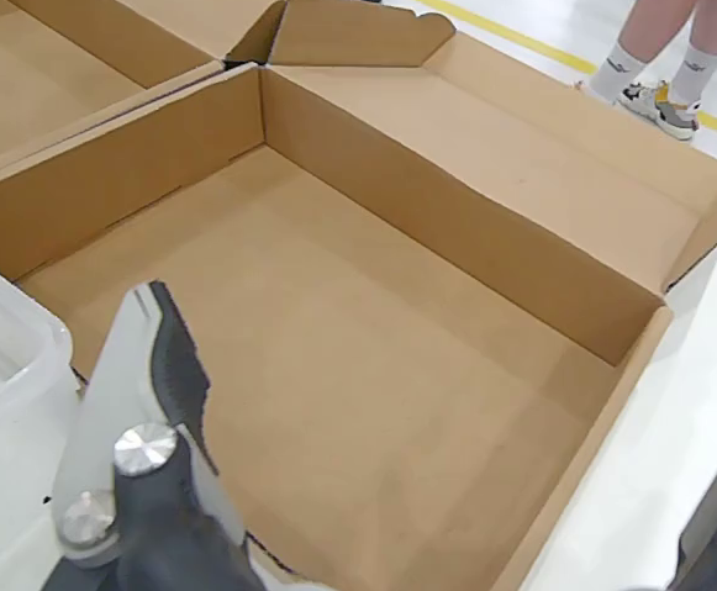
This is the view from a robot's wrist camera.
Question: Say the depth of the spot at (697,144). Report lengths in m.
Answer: 1.564 m.

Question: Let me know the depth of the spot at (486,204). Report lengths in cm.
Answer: 36.3 cm.

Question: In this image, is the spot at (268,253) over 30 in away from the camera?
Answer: No.

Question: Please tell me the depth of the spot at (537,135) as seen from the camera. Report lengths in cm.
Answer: 50.0 cm.

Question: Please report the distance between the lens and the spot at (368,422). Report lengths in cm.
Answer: 33.7 cm.

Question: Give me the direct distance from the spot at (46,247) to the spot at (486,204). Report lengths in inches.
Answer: 10.3 in.

